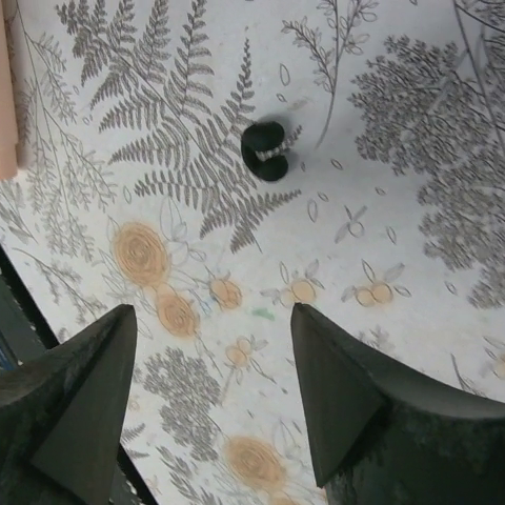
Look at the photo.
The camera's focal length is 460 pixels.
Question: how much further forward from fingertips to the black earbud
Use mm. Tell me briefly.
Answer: The black earbud: 82mm.

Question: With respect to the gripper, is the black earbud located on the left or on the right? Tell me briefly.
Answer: Pretty sure it's right.

